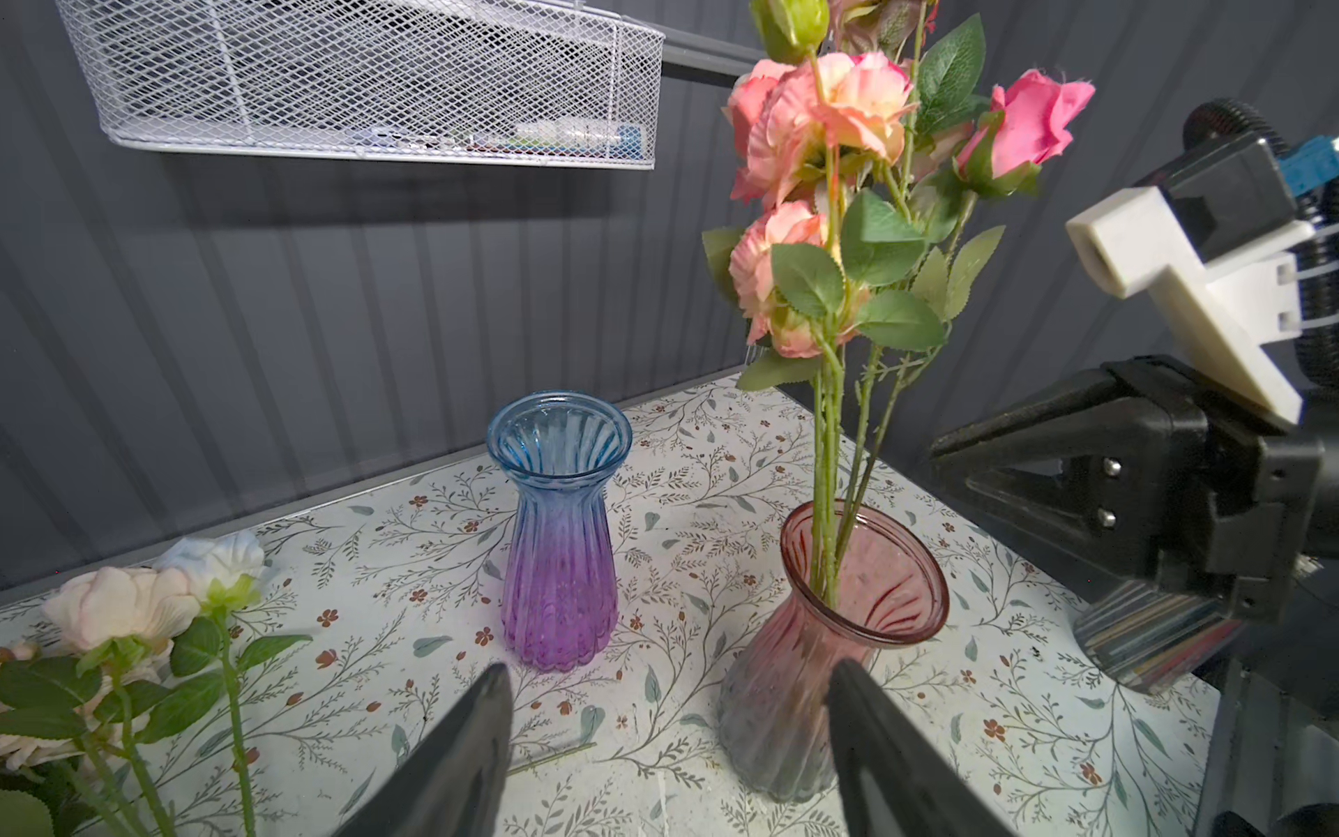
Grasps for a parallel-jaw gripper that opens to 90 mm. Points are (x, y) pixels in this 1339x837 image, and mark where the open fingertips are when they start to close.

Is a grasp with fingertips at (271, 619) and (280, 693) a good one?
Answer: Yes

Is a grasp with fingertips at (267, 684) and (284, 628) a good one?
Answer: Yes

